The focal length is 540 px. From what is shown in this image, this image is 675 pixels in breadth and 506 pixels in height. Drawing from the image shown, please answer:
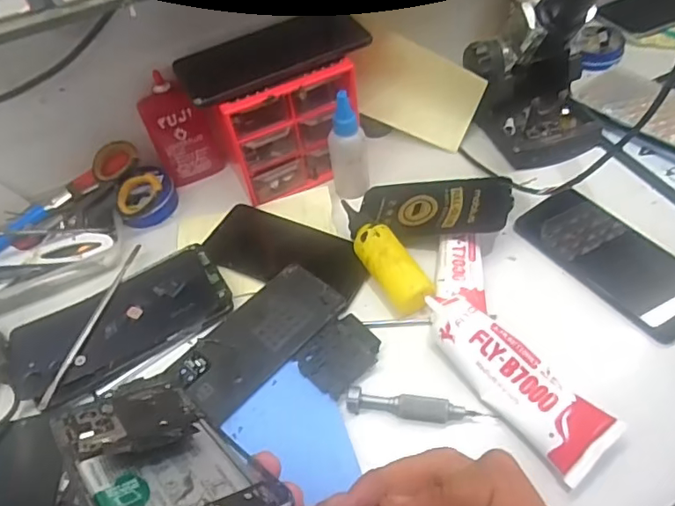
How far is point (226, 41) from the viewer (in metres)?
0.548

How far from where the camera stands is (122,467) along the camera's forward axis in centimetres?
26.8

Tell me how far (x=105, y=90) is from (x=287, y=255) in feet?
0.771

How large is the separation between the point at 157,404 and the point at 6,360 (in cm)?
19.3

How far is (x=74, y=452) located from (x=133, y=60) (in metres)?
0.355

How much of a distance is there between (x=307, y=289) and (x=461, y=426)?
166mm

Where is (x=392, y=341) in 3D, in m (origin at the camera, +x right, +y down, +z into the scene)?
(0.044, 0.071, 0.432)

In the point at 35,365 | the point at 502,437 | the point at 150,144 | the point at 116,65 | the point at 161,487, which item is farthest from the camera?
the point at 150,144

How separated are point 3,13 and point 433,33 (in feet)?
1.549

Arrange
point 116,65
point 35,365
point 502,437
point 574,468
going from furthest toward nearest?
point 116,65 > point 35,365 > point 502,437 > point 574,468

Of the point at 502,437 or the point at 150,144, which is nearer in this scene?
the point at 502,437

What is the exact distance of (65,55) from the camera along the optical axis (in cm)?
46.3

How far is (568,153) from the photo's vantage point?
543 mm

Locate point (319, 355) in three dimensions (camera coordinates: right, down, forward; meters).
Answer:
(-0.014, 0.080, 0.424)

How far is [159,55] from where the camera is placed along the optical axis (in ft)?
1.679

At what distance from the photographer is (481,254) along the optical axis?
47.6cm

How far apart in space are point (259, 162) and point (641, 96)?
0.401 m

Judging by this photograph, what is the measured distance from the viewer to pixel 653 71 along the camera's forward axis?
0.624 metres

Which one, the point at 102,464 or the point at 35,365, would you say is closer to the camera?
the point at 102,464

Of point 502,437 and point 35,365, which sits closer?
point 502,437

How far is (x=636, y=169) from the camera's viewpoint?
0.533 meters

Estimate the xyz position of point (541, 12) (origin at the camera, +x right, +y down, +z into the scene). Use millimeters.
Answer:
(181, -212, 476)

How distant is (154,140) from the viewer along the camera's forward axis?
0.537m
